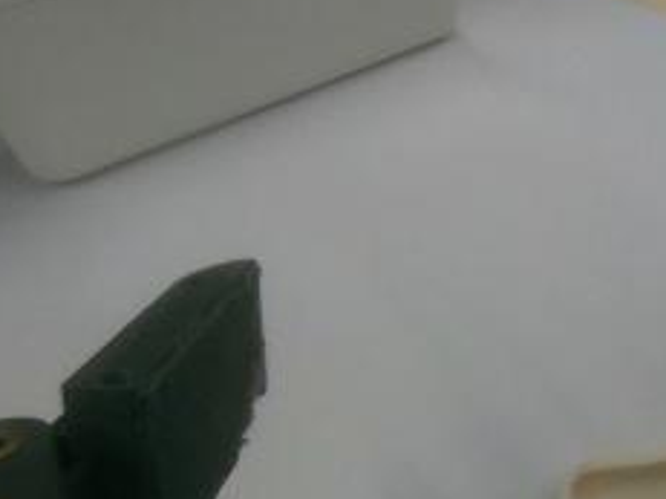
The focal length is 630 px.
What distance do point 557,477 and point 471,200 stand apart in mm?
135

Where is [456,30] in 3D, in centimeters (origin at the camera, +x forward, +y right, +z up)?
(40.3, 8.1, 14.3)

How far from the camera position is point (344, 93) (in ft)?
1.195

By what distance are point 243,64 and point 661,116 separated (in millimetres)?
219

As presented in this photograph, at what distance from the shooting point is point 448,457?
193 millimetres

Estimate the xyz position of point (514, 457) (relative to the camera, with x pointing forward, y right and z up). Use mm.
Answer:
(189, 56, -65)

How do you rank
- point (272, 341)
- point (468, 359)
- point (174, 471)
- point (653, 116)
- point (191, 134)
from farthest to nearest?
point (191, 134) → point (653, 116) → point (272, 341) → point (468, 359) → point (174, 471)

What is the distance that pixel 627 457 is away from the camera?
0.173 m

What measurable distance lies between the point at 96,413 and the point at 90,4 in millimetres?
268

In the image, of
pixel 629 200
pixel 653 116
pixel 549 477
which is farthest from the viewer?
pixel 653 116

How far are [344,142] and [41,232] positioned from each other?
0.484ft

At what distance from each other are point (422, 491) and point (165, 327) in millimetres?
134

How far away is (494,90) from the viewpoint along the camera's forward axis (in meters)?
0.345

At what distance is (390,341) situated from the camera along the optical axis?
0.230m

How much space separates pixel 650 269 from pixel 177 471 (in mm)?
214

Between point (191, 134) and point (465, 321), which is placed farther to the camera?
point (191, 134)

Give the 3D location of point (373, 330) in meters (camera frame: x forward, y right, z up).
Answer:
(0.237, 0.016, -0.030)

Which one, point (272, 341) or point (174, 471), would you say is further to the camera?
point (272, 341)

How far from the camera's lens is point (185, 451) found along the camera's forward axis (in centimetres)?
7.3

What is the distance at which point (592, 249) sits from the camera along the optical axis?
0.245m

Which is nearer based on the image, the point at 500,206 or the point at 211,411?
the point at 211,411

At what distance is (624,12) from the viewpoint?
1.283 feet

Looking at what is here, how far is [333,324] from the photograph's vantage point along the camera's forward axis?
242 millimetres
